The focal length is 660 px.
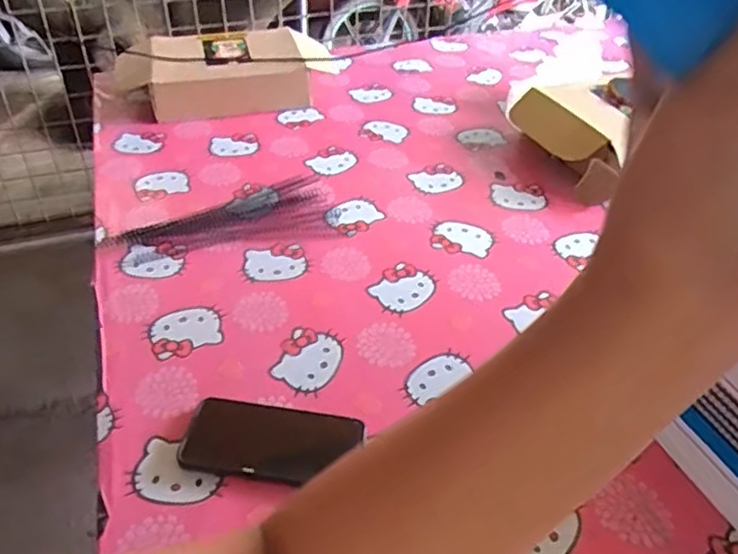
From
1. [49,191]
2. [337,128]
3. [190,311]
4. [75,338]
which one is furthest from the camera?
[75,338]

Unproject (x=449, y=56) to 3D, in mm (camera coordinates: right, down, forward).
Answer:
(165, -454, 1358)

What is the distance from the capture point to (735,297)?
0.18 m

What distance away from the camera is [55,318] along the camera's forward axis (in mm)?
1582

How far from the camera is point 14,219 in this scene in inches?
58.05

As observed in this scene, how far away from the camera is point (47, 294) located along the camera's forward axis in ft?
5.01

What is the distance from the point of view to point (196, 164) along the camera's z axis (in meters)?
1.05

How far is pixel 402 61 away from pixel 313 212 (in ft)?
1.82

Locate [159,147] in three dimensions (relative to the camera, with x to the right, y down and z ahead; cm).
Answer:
(-33.9, -21.1, 107.1)

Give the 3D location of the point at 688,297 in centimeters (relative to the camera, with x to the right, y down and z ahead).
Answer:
(9.0, 0.6, 18.6)

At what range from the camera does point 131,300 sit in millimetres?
782

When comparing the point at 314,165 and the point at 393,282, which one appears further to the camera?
the point at 314,165

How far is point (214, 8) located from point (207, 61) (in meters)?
0.27

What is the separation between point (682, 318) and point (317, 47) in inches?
45.39

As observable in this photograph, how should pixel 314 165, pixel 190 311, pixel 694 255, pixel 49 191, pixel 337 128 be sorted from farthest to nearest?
1. pixel 49 191
2. pixel 337 128
3. pixel 314 165
4. pixel 190 311
5. pixel 694 255

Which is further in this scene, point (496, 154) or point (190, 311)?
point (496, 154)

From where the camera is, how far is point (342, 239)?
881 millimetres

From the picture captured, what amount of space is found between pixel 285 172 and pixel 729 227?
2.866 ft

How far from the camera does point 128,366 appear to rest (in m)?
0.70

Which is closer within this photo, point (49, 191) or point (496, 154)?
point (496, 154)

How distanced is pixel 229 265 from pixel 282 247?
3.02 inches

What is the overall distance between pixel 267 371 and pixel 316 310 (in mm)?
102

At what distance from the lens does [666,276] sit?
18.5 centimetres
